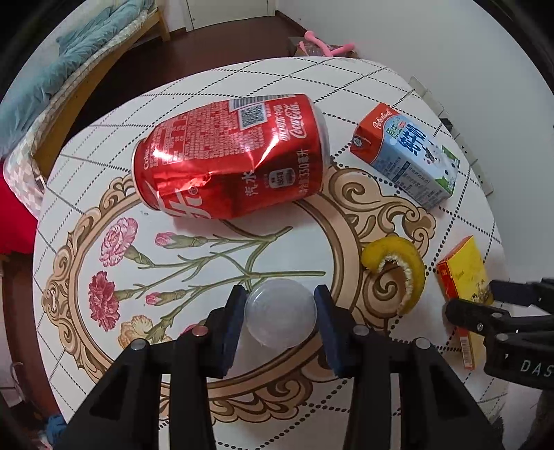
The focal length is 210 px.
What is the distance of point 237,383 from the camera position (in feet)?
0.346

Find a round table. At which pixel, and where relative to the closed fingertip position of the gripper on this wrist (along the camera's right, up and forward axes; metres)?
(346, 87), offset (0.075, 0.198, 0.053)

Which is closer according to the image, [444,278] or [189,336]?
[189,336]

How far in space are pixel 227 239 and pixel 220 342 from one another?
74 mm

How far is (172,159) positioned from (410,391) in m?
0.139

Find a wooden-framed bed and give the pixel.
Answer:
[104,66]

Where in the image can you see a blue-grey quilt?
(69,59)

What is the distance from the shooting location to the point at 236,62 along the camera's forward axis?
88.0 cm

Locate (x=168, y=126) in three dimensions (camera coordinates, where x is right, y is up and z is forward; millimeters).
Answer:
(-61, 60, 95)

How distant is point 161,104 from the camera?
0.594ft

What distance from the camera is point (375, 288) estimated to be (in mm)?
123

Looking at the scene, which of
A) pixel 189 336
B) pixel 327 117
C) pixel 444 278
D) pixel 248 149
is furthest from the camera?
pixel 327 117

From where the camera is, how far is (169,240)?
0.133 m

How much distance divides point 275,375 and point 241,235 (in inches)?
3.57

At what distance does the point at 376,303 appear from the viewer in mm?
120

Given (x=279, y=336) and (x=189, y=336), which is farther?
(x=279, y=336)

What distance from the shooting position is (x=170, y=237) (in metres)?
0.133

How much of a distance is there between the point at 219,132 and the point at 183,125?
0.074 ft

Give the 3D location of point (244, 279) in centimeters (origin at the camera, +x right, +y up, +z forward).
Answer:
(-2.1, -2.7, 12.5)

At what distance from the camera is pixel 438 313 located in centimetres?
11.5
